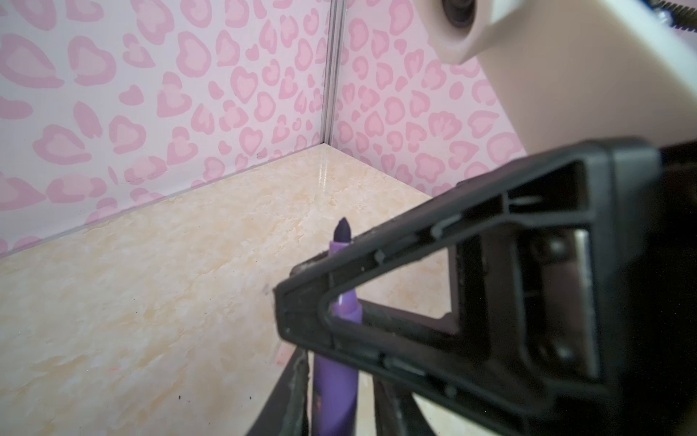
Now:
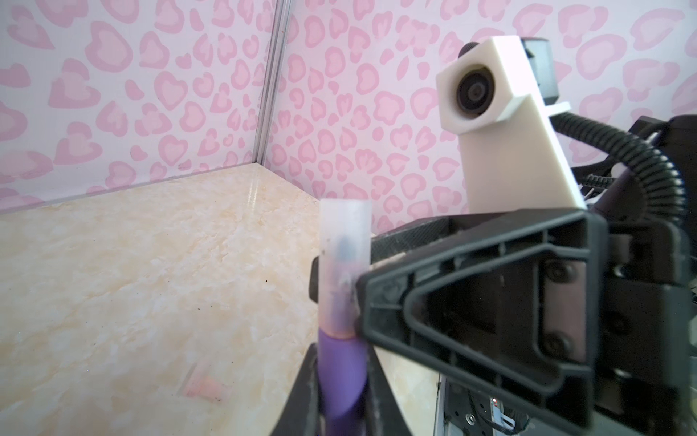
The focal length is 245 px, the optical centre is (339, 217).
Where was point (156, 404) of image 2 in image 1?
[253, 369]
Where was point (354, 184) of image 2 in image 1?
[428, 153]
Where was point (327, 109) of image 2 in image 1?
[394, 73]
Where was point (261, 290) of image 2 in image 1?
hidden
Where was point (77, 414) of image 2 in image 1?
[198, 369]
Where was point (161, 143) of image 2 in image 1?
[241, 135]
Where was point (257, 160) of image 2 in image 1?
[325, 141]
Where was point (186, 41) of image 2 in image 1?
[253, 32]
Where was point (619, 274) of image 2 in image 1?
moved
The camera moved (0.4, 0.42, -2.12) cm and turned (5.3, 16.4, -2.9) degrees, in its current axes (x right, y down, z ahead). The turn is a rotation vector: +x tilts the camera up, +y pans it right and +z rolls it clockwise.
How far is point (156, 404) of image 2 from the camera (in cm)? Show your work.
In image 1: (253, 369)
Lens distortion: small, but non-square pixels can throw off triangulation
Depth by eye ≈ 26.7 cm
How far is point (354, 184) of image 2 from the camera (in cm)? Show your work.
In image 1: (428, 153)
Lens distortion: small
Without the rotation = (428, 153) rotated by (-5.3, -16.4, 2.9) degrees = (356, 182)
Disparity in x = 356 - 354 = 2 px, too small to triangulate
Depth by eye ≈ 78.1 cm
